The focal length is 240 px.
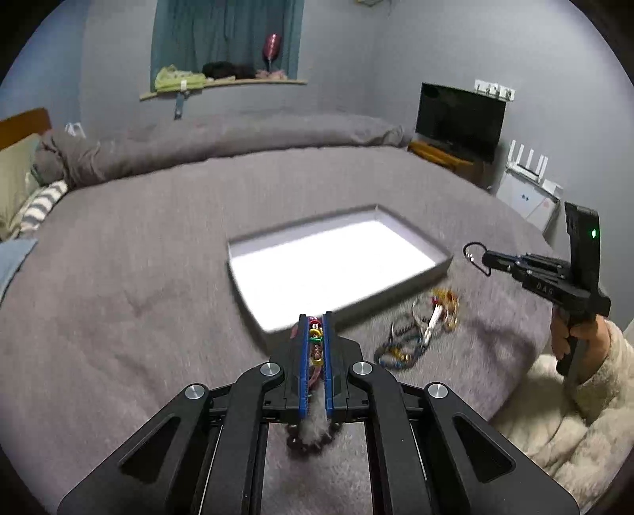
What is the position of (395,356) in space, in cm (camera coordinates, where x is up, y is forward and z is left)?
(-10.6, 25.0, -8.8)

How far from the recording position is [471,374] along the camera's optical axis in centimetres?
23.2

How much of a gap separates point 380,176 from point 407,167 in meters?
0.191

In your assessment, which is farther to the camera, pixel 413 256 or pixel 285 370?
pixel 413 256

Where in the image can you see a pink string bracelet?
(314, 337)

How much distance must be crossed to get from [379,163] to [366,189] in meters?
0.280

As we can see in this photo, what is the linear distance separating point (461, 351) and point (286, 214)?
390 millimetres

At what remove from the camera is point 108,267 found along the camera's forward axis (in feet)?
1.039

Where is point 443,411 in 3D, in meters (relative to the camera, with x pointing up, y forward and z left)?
(-0.044, 0.056, -0.038)

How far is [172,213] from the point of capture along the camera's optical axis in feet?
1.527

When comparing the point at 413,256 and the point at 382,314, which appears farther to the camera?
the point at 413,256

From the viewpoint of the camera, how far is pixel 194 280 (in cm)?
31.9

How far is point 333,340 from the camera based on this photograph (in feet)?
0.327

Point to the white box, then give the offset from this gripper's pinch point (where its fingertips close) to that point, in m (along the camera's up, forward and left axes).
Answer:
(396,293), offset (-0.003, 0.153, -0.096)

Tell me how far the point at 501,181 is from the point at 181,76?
8.473ft

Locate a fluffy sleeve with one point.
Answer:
(594, 380)

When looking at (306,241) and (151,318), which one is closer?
(151,318)

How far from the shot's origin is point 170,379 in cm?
19.0

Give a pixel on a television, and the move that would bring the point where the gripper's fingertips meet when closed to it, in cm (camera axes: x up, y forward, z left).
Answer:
[459, 115], offset (101.1, 107.2, -95.1)

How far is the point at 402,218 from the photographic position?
0.407 metres

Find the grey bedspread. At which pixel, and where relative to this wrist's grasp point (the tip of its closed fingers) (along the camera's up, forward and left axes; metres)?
(138, 277), offset (0.011, 0.180, 0.280)

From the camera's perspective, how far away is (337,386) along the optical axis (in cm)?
7.5
